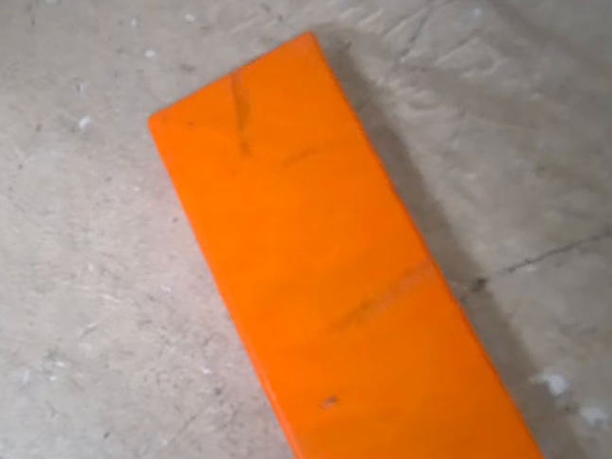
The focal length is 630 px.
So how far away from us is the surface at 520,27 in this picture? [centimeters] roughly 12.0 centimeters
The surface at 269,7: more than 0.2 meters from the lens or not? no
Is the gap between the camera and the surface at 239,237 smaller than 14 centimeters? yes
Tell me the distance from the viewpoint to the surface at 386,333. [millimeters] roughly 91 millimeters
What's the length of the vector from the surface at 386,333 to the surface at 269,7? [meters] roughly 0.061 meters
